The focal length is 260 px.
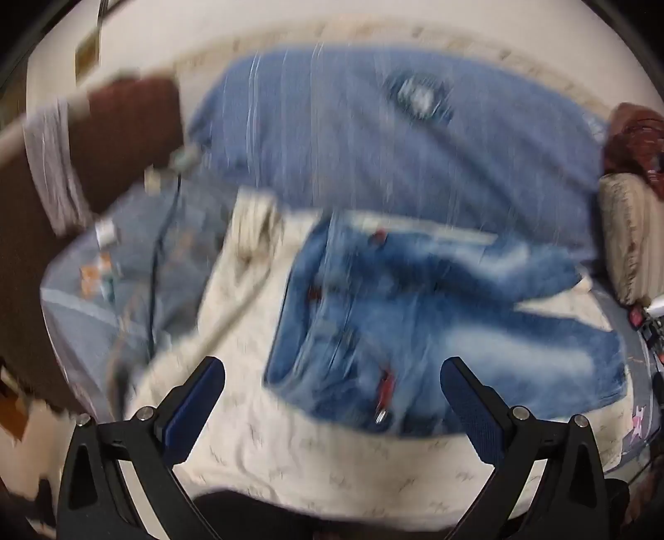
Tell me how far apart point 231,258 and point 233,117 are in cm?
36.4

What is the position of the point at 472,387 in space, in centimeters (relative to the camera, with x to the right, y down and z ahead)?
(5.2, 3.8, 7.9)

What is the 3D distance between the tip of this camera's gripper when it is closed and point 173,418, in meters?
0.085

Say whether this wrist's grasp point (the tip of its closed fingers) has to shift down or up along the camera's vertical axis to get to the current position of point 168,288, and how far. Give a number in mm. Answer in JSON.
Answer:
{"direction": "up", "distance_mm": 31}

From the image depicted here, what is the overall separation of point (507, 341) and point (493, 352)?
34mm

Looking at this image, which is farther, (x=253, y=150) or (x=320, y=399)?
(x=253, y=150)

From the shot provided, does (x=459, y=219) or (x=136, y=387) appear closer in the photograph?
(x=136, y=387)

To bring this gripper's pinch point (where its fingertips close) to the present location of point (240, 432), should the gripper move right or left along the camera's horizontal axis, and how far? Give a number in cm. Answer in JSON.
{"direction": "left", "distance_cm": 9.6}

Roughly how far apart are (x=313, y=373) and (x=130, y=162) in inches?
31.49

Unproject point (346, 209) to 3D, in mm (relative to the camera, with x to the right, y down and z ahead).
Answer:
(32, -163, 528)

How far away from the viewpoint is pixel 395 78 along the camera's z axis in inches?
15.63

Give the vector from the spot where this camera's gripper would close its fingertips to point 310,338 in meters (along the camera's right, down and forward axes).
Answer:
(-0.021, 0.020, 0.134)

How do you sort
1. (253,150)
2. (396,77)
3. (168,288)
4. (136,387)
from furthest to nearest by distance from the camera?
(253,150), (396,77), (168,288), (136,387)

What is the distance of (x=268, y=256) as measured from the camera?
0.435 m

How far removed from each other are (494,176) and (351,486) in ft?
1.964

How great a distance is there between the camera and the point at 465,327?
0.287 m

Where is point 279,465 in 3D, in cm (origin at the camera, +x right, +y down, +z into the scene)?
(-5.2, 18.1, 20.8)

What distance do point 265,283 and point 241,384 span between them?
171mm

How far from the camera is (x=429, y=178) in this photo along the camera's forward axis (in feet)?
1.548

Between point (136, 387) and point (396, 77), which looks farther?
point (396, 77)

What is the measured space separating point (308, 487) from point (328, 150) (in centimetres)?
56.2

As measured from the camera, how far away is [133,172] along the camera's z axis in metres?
0.545

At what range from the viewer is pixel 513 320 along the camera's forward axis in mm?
298

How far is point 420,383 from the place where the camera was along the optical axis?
0.241 m

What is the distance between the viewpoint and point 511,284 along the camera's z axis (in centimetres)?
34.8

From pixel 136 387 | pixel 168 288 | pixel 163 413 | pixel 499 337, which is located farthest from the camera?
pixel 168 288

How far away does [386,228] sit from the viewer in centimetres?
47.7
